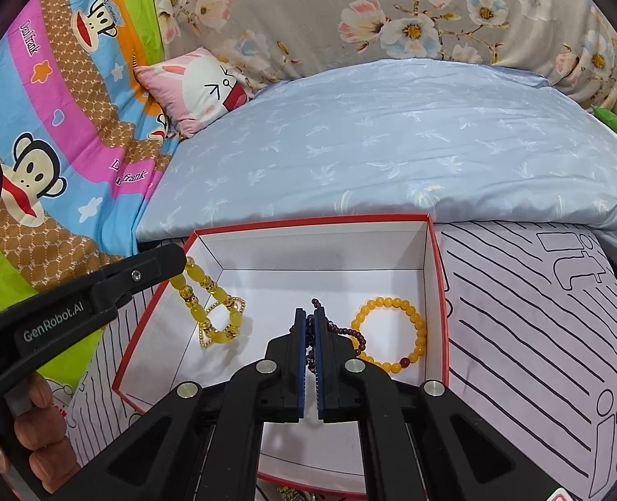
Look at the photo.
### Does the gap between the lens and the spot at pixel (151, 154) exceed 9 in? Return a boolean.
True

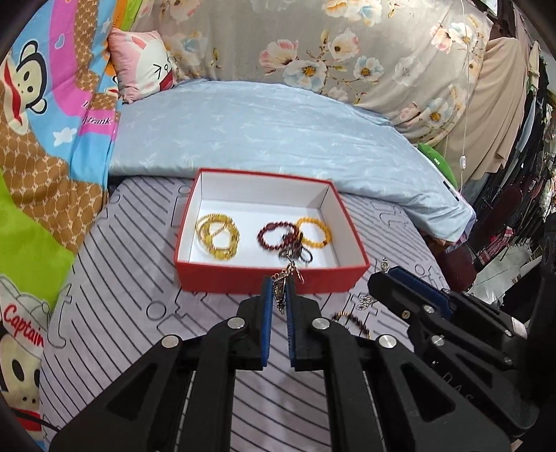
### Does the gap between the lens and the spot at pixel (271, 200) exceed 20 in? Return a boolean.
False

